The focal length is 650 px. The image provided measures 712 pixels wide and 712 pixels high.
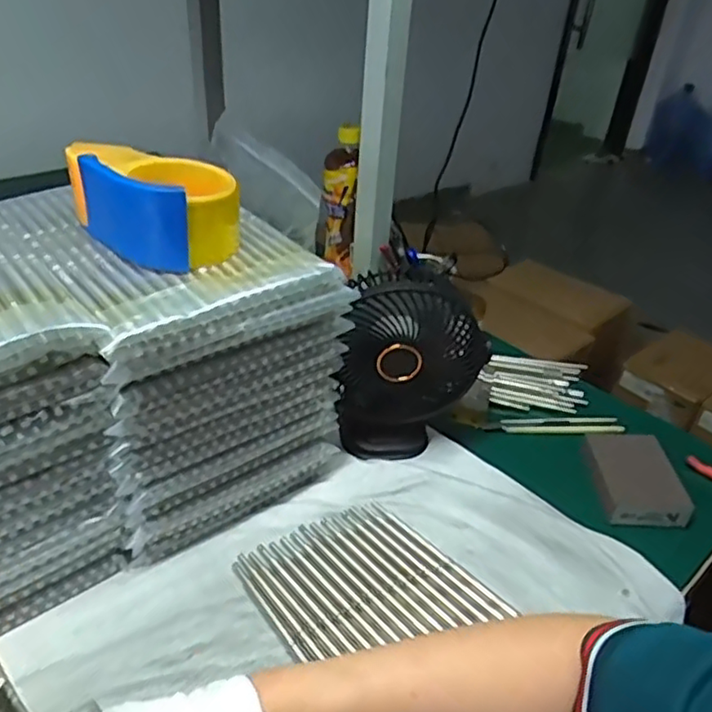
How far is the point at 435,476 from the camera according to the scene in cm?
59.1

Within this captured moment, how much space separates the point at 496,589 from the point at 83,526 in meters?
0.312

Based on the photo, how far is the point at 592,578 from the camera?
51.0 centimetres

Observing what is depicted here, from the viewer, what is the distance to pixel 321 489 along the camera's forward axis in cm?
58.9

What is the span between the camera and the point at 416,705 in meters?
0.332

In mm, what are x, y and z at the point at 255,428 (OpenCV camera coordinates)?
(-79, 57, 518)

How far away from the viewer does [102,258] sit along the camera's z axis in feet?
1.555

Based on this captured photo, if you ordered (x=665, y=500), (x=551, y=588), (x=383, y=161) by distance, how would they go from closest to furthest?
(x=551, y=588) < (x=665, y=500) < (x=383, y=161)

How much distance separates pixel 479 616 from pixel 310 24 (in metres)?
0.698

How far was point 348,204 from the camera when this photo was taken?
0.862m

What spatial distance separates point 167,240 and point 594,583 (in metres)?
0.410

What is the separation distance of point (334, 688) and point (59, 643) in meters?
0.232

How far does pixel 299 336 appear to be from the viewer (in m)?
0.499

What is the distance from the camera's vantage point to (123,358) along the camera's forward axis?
1.317ft

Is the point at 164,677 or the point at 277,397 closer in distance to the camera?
the point at 164,677

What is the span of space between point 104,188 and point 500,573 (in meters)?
0.418

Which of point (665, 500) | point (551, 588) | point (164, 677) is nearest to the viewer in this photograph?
point (164, 677)

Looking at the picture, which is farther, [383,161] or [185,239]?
[383,161]

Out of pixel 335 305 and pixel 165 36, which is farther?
pixel 165 36

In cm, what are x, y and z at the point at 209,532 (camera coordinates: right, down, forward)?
(-12.2, 14.8, 54.6)

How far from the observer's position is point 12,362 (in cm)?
37.5

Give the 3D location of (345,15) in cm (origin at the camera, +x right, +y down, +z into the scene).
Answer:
(-1.2, -39.6, 75.8)

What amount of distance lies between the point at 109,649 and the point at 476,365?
1.231 ft
